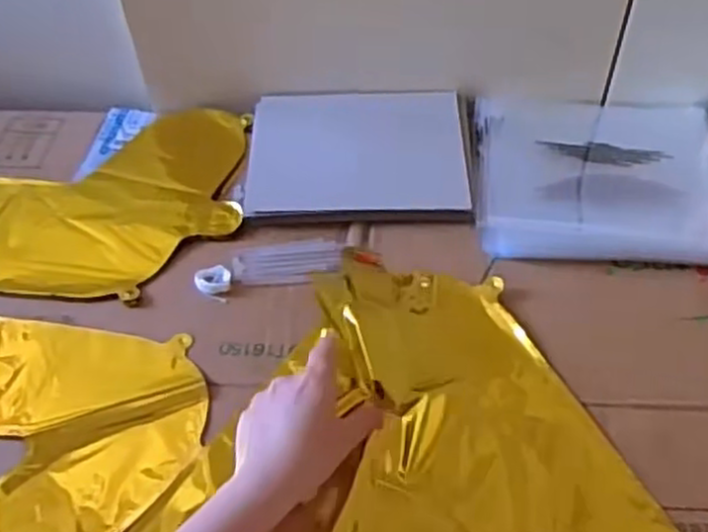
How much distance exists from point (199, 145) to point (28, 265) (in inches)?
7.69

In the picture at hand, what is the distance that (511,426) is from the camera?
0.527 meters

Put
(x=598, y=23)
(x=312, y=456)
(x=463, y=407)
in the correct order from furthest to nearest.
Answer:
(x=598, y=23)
(x=463, y=407)
(x=312, y=456)

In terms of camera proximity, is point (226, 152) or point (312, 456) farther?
point (226, 152)

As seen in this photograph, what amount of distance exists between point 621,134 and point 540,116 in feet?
0.278

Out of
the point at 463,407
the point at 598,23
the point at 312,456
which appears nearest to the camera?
the point at 312,456

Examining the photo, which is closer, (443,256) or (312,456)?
(312,456)

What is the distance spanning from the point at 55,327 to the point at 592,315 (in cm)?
42.8

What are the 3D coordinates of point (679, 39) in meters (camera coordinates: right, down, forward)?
(0.302, -0.209, 0.711)

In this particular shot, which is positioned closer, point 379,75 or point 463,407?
point 463,407

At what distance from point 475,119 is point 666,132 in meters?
0.195

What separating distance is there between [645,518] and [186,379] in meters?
0.336

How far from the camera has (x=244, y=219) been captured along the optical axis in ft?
2.196

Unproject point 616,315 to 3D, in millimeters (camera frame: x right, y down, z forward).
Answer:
(210, 40, 602)

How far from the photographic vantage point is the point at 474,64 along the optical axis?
75.6 centimetres

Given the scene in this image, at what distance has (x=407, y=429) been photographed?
1.731 feet

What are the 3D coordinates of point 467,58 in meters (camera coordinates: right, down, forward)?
(0.112, -0.203, 0.754)

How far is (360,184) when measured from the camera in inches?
26.29

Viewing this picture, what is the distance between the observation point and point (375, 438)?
20.69 inches

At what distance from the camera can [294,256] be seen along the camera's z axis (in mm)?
644

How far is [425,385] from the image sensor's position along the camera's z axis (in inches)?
21.56

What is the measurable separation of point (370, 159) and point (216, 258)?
0.159 meters

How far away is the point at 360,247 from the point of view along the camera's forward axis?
2.135 feet
